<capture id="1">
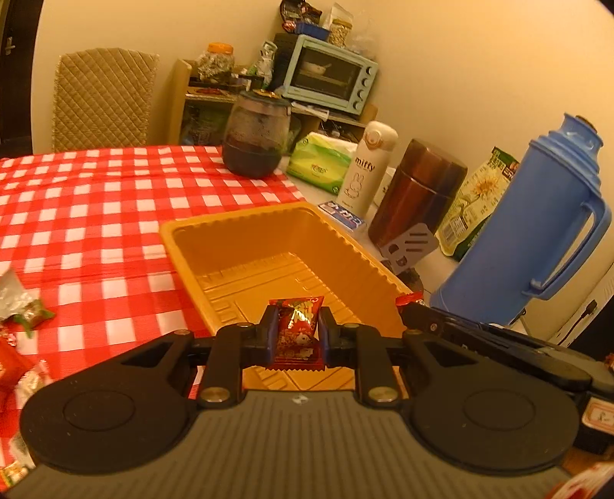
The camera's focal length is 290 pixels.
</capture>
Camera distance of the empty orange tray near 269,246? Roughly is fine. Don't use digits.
Thirty-seven centimetres
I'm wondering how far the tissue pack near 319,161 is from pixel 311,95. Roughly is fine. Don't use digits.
Seventy-two centimetres
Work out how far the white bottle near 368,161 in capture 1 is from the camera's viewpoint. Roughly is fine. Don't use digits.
Forty-eight centimetres
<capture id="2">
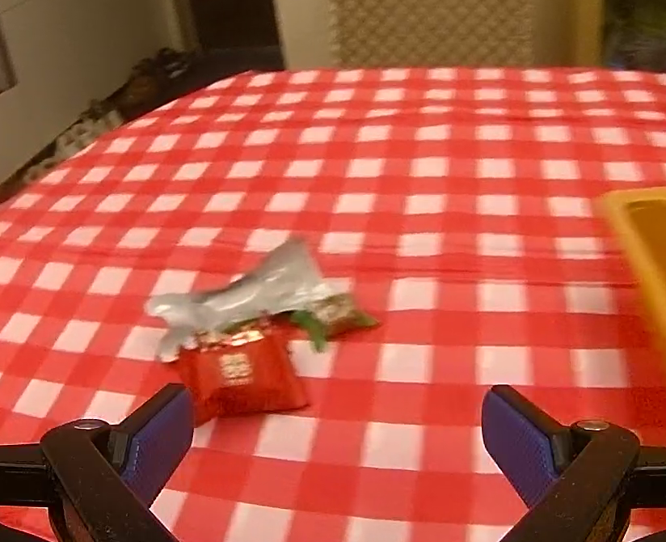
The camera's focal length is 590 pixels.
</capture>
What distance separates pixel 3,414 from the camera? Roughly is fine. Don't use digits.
Thirty-three centimetres
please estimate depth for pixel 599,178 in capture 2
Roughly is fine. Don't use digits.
Forty-five centimetres
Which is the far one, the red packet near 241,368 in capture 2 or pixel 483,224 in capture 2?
Pixel 483,224 in capture 2
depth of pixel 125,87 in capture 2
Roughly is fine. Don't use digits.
Two hundred seventy-five centimetres
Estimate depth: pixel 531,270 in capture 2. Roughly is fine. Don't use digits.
Thirty-seven centimetres
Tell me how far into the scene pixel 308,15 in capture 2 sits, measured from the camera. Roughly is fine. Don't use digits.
One hundred forty-four centimetres
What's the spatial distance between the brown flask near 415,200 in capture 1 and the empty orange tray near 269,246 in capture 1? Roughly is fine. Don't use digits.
Twenty-four centimetres
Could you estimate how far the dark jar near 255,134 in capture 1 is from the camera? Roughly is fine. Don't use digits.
Fifty centimetres
